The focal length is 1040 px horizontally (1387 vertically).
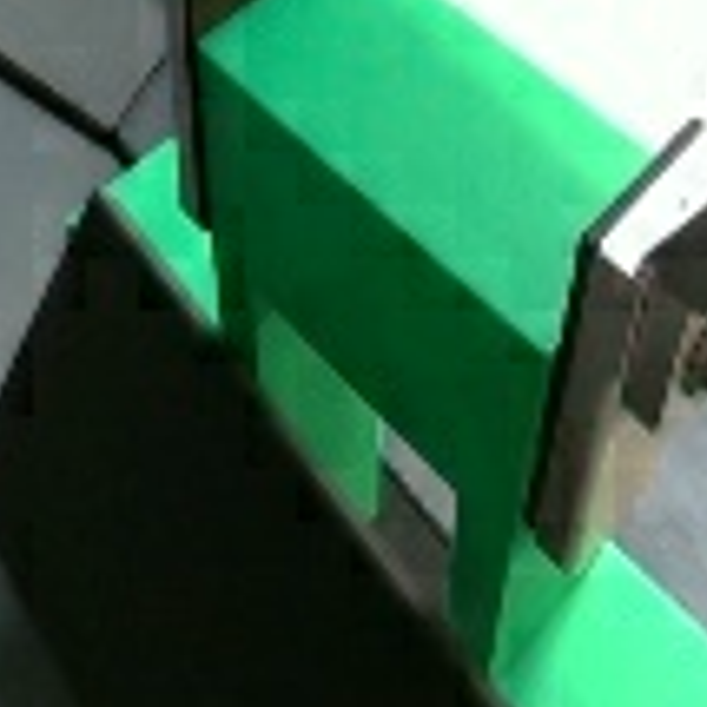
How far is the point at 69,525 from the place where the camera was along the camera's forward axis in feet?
0.561

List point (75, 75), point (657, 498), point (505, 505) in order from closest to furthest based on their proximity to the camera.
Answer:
point (505, 505) → point (657, 498) → point (75, 75)

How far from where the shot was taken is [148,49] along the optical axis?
552mm

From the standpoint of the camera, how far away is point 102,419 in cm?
17.1

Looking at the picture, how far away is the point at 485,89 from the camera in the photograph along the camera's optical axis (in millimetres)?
142

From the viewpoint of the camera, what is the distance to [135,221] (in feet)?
0.589

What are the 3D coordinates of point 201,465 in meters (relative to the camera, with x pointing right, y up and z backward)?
(-0.023, -0.013, -0.158)

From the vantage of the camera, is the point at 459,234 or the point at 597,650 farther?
the point at 597,650

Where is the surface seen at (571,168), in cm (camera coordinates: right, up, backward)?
(2.7, 1.7, -13.4)

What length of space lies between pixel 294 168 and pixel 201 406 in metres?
0.037

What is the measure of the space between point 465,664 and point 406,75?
2.32 inches

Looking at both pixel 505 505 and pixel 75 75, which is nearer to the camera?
pixel 505 505

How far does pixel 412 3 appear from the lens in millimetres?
151

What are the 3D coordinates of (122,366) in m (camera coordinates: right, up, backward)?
(-0.038, -0.002, -0.171)

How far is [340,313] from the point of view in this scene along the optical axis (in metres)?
0.135

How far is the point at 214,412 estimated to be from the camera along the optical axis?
0.521ft

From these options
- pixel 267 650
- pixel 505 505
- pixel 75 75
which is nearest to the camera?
pixel 505 505

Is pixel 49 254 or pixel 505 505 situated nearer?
pixel 505 505

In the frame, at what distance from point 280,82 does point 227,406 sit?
1.50 inches

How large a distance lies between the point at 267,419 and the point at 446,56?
46mm

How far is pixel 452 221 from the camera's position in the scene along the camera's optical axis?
0.421 feet

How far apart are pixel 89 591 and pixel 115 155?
38.7 cm
